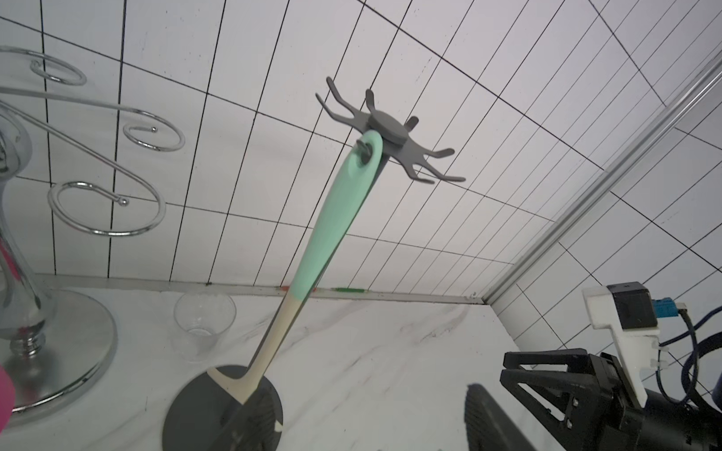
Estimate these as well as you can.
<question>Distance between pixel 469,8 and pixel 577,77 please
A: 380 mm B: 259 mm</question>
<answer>B</answer>
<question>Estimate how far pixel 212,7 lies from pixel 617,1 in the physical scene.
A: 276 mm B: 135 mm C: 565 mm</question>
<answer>C</answer>
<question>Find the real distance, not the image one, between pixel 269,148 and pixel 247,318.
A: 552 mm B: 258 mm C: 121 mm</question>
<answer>B</answer>
